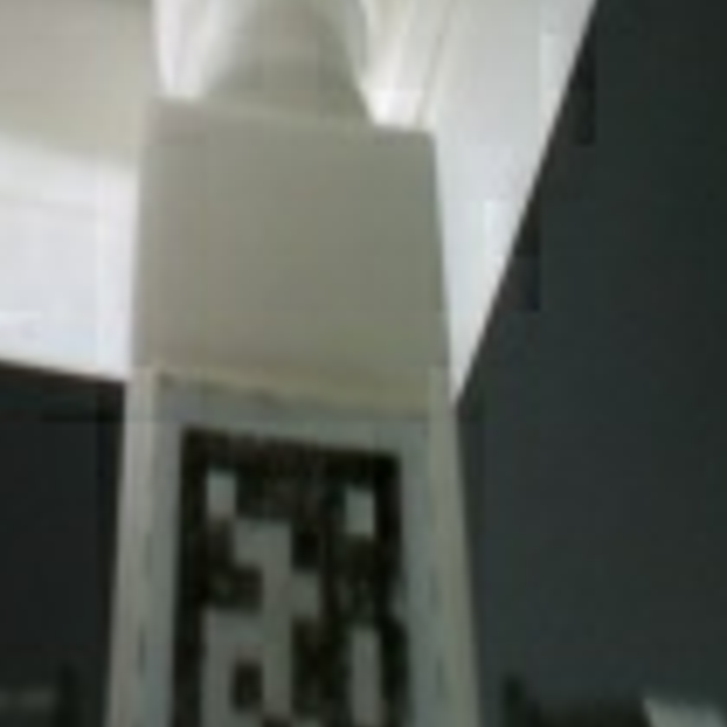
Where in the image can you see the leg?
(287, 398)

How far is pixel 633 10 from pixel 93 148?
0.333 feet

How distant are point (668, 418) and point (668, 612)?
0.144 ft

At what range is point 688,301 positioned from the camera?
0.794ft

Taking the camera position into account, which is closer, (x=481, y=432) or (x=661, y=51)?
(x=661, y=51)

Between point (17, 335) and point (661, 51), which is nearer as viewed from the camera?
point (17, 335)

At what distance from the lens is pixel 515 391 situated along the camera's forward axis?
244 mm

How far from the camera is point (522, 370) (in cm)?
24.2

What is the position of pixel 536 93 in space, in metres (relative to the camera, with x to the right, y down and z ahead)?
(0.026, -0.023, 0.170)

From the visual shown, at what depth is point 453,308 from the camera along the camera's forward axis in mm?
188

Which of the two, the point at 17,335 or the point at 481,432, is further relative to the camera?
the point at 481,432

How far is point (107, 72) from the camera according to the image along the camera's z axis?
0.171 metres

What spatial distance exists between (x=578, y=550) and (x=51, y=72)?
15.3cm

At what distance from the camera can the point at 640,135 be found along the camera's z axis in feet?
0.720

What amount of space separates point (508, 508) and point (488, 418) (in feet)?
0.065

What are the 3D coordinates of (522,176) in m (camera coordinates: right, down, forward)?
(0.025, -0.017, 0.177)

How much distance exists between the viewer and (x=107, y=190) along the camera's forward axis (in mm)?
165

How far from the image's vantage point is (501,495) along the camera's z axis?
25.9cm
